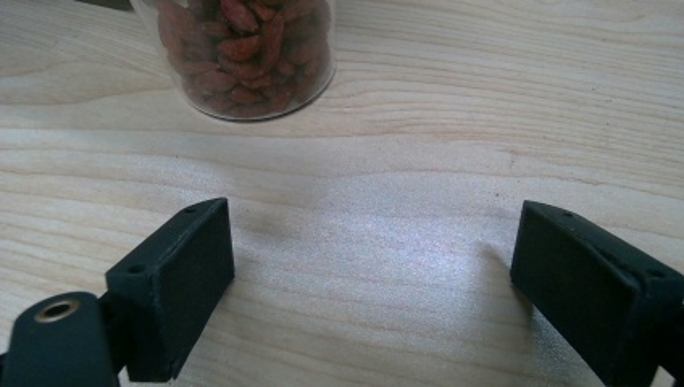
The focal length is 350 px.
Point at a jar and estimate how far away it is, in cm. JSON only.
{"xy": [246, 49], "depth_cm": 10.3}
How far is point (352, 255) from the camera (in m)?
0.104
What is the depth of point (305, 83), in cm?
12.2
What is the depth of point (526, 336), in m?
0.093
